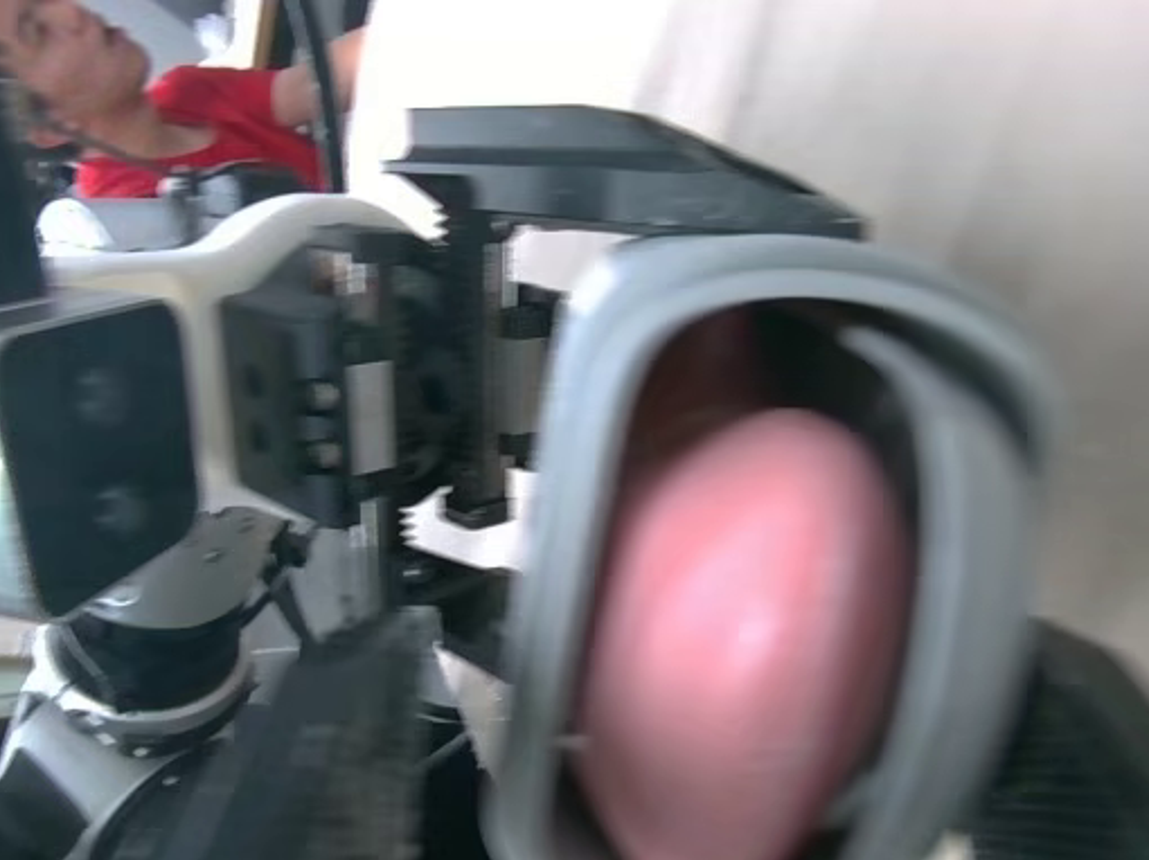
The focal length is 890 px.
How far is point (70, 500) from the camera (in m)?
0.113
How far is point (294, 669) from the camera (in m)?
0.078
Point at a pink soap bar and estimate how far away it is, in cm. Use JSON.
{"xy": [742, 654], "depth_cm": 6.4}
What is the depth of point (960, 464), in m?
0.065
